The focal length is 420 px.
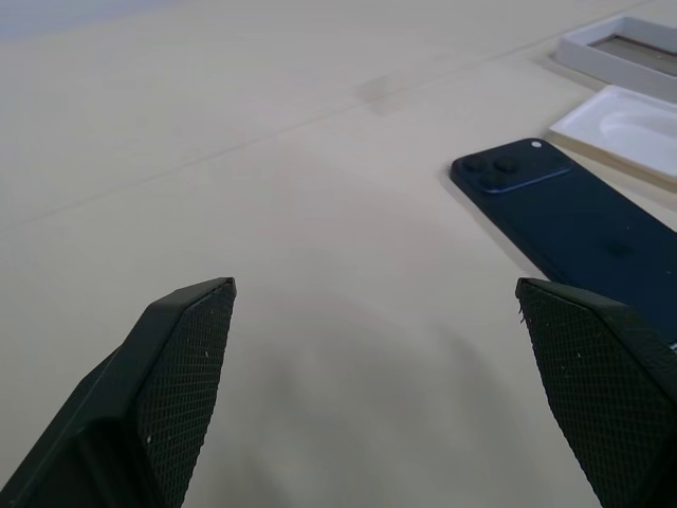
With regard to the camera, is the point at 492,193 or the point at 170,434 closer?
the point at 170,434

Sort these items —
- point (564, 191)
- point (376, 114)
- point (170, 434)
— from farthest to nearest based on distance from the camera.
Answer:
point (376, 114) > point (564, 191) > point (170, 434)

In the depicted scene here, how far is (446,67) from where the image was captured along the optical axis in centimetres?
36.5

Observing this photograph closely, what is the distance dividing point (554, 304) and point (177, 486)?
7.8 centimetres

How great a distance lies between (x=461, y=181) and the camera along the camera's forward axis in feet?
0.82

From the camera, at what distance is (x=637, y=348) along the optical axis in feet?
0.21

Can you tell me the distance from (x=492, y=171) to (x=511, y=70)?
159mm

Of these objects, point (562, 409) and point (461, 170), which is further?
point (461, 170)

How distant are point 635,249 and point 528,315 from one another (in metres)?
0.16

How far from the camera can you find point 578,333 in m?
0.08

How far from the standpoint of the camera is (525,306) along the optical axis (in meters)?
0.10

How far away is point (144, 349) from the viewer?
2.54 inches

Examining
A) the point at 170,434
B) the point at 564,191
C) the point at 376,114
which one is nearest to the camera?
the point at 170,434

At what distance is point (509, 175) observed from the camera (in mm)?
249

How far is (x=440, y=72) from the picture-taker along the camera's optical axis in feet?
1.18

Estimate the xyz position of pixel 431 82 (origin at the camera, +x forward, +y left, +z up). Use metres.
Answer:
(0.349, -0.078, 0.148)

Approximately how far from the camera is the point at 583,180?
0.24 metres

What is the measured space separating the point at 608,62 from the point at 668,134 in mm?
102

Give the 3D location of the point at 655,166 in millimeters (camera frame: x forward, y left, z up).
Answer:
(249, -192, 55)

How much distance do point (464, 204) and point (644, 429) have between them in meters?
0.19

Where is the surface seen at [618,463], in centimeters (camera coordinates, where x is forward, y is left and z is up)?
(6.6, -4.5, -3.3)

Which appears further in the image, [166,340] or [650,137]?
[650,137]
